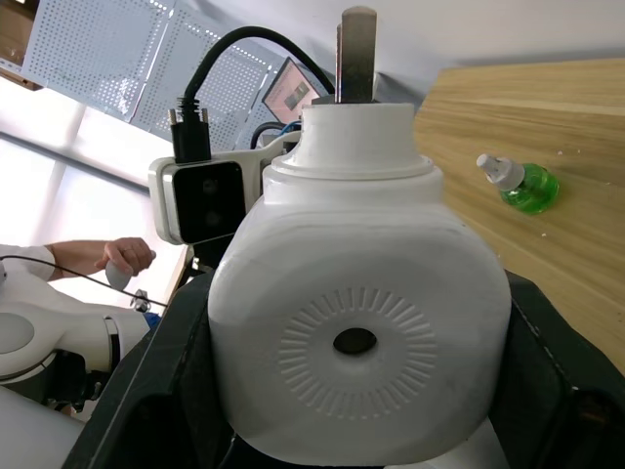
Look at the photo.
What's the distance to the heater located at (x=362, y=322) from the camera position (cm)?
Roughly 6.9cm.
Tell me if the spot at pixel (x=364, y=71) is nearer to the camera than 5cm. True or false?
False
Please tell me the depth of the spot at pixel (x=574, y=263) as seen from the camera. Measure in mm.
316mm or so.
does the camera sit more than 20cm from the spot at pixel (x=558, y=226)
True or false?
True
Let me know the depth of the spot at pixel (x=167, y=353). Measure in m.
Roughly 0.063m.
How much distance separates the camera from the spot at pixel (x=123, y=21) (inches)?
It's about 42.4in away.
